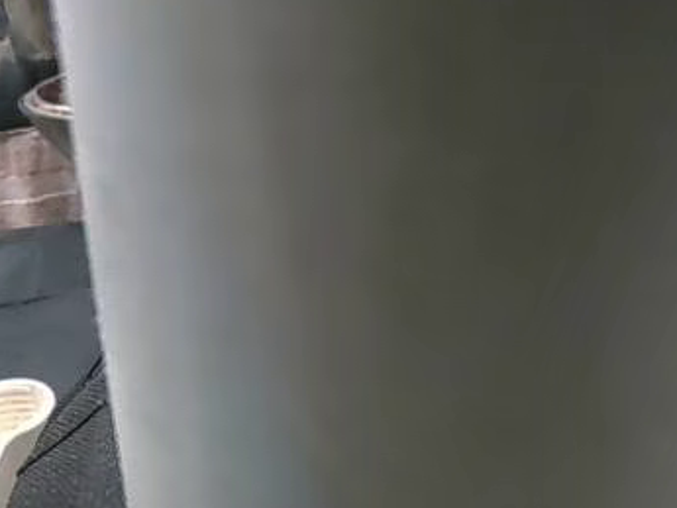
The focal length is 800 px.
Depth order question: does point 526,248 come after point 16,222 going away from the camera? no
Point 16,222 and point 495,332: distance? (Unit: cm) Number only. 105.0
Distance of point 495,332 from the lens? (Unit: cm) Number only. 4.6
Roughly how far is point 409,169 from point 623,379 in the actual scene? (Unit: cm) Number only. 1.8
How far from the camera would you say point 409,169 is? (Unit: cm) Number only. 4.2
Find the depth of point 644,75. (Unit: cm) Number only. 4.0
